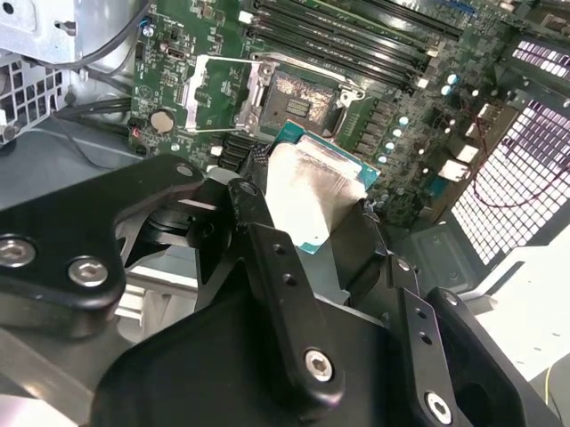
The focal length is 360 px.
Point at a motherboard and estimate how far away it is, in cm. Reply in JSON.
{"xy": [390, 79], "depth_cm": 29.6}
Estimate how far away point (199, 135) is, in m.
0.332
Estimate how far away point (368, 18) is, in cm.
26.9
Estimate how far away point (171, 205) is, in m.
0.101
